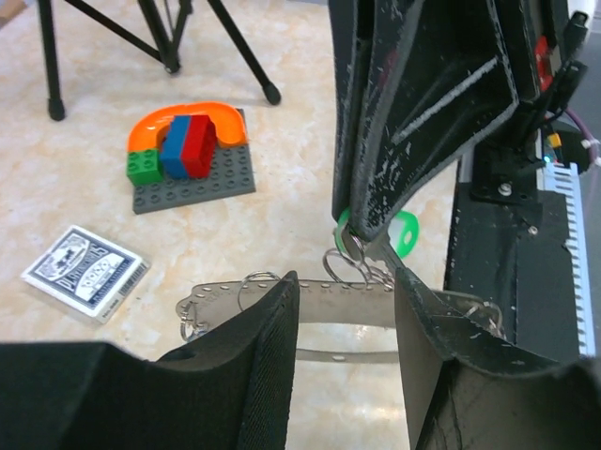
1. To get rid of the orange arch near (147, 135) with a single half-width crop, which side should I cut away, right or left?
left
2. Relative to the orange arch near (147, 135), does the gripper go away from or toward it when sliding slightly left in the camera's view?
toward
